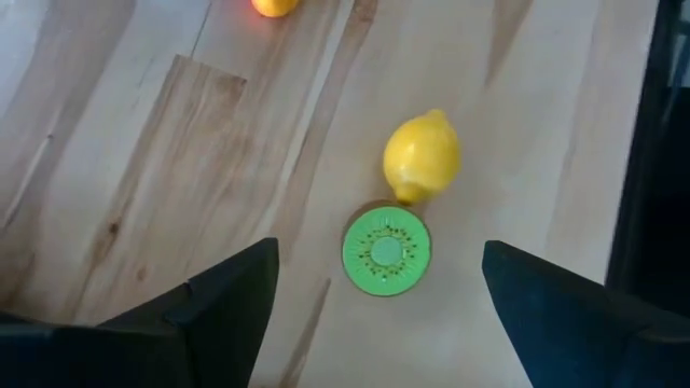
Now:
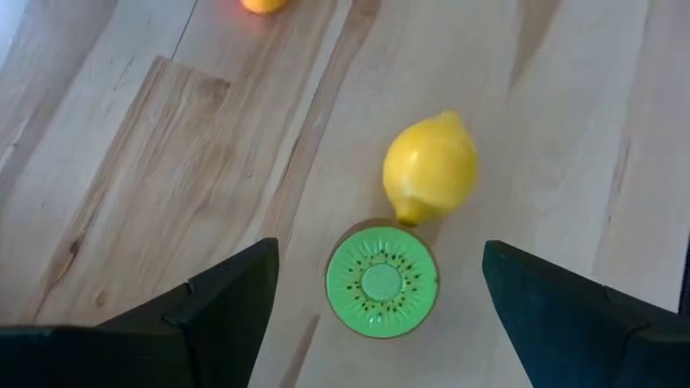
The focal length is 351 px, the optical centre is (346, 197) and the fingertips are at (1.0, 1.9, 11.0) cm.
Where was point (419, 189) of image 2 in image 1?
[415, 175]
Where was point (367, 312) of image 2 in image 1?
[375, 275]
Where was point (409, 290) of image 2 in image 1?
[408, 257]
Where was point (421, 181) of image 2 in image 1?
[416, 169]
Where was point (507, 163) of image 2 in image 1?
[481, 151]
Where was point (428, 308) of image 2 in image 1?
[422, 271]
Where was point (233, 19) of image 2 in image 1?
[245, 21]
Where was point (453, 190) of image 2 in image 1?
[442, 175]
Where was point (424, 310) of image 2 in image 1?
[419, 273]
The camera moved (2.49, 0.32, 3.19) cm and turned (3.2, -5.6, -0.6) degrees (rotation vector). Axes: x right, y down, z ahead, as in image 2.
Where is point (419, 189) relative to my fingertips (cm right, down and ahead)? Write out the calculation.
Match in image 1: (415, 175)
Lens distortion: small
With the camera's turn undone = (415, 175) rotated by (-3.2, 5.6, 0.6) degrees = (451, 195)
Parallax in x = 451 - 419 = 32 px
Pixels from centre = 451 - 346 = 105 px
Depth = (focal length * move right - pixels from centre * move ahead) / parallax = (351 * 2.49 - 105 * 3.19) / 32 = (873.99 - 334.95) / 32 = 539.04 / 32 = 16.8 cm
Right of the camera = (x - centre x) * depth / focal length = (419 - 346) * 16.8 / 351 = 3.5 cm
Down from the camera = (y - centre y) * depth / focal length = (189 - 197) * 16.8 / 351 = -0.4 cm
From the fingertips = (right, down, depth) - fingertips = (3.5, -0.4, 16.8) - (1.0, 1.9, 11.0) = (2.5, -2.3, 5.8) cm
Between the fingers? no
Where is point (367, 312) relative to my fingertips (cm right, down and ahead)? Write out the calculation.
Match in image 1: (375, 275)
Lens distortion: small
With the camera's turn undone = (375, 275) rotated by (-3.2, 5.6, 0.6) degrees = (410, 298)
Parallax in x = 410 - 367 = 43 px
Pixels from centre = 410 - 346 = 64 px
Depth = (focal length * move right - pixels from centre * move ahead) / parallax = (351 * 2.49 - 64 * 3.19) / 43 = (873.99 - 204.16) / 43 = 669.83 / 43 = 15.6 cm
Right of the camera = (x - centre x) * depth / focal length = (367 - 346) * 15.6 / 351 = 0.9 cm
Down from the camera = (y - centre y) * depth / focal length = (312 - 197) * 15.6 / 351 = 5.1 cm
From the fingertips = (right, down, depth) - fingertips = (0.9, 5.1, 15.6) - (1.0, 1.9, 11.0) = (-0.1, 3.2, 4.6) cm
Between the fingers? no
